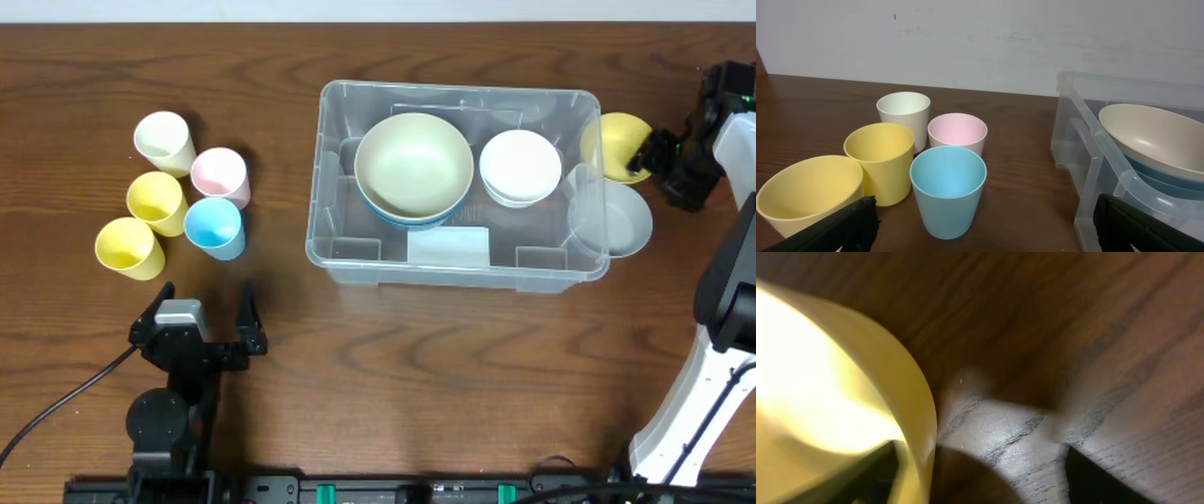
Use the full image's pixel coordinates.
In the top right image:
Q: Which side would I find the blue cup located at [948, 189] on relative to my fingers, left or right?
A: Left, no doubt.
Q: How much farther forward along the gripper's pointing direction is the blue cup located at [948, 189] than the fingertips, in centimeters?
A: Approximately 15.0cm.
